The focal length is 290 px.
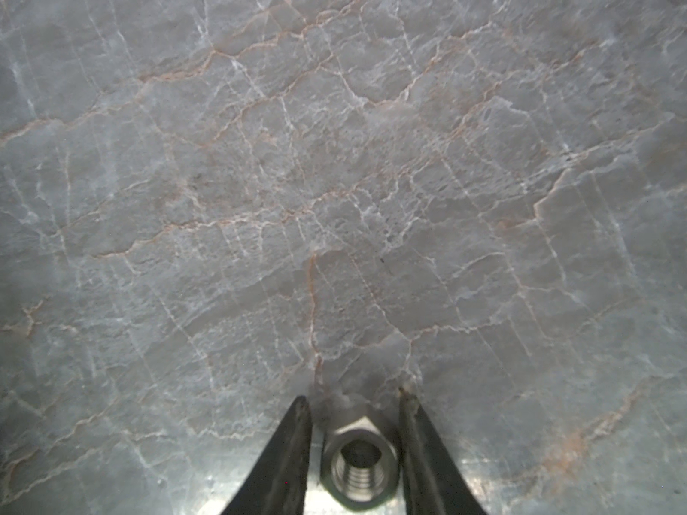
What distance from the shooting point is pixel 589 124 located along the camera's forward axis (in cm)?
9.3

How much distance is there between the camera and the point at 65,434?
11.1 cm

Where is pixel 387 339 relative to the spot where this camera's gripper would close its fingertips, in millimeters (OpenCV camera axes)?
(13, -21, 3)

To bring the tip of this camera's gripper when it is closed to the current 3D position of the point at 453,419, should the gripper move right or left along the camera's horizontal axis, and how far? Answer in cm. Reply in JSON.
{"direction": "right", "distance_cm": 3.4}

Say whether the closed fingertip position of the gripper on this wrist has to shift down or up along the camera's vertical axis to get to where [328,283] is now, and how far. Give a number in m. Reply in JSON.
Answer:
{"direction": "up", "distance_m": 0.039}

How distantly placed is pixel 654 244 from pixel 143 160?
0.589 ft

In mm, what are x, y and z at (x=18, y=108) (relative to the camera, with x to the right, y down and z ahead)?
(-126, -54, 116)

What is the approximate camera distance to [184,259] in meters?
0.108

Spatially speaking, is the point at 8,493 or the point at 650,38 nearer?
the point at 650,38

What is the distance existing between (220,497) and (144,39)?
6.27 inches

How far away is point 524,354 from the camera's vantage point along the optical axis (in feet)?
0.310

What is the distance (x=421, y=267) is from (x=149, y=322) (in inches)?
3.90

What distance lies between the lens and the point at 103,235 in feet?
0.365

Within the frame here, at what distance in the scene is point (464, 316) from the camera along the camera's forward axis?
97mm

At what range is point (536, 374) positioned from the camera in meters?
0.094

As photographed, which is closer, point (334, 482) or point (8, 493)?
point (334, 482)

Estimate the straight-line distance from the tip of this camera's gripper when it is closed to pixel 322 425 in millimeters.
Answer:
12

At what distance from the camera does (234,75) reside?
107 millimetres

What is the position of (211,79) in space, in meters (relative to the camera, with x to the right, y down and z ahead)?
(-0.049, -0.062, 0.108)

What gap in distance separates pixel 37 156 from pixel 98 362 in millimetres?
77

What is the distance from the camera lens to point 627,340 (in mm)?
91

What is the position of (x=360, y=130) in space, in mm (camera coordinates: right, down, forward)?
(6, -42, 102)

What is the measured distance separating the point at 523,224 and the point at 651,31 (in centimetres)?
7.5
